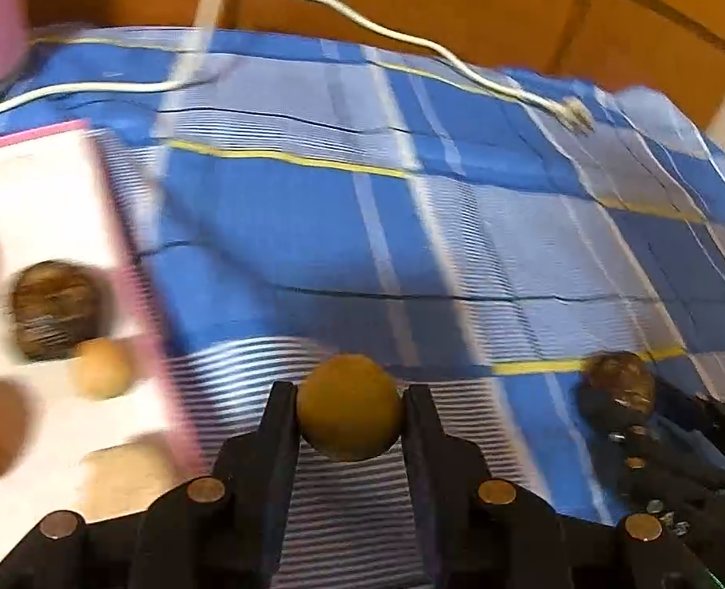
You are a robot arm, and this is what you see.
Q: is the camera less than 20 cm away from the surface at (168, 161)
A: No.
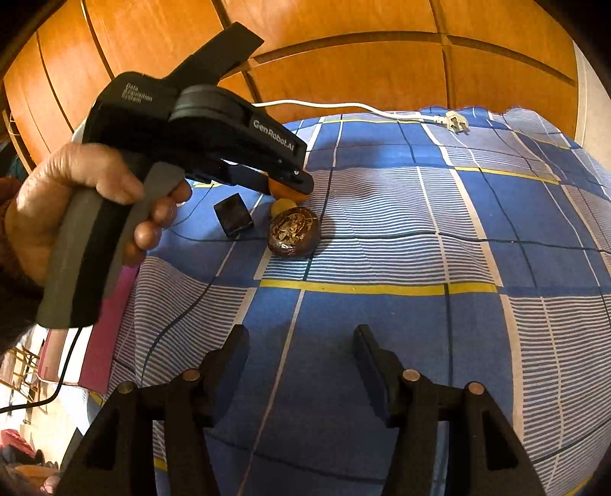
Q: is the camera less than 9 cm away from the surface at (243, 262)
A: No.
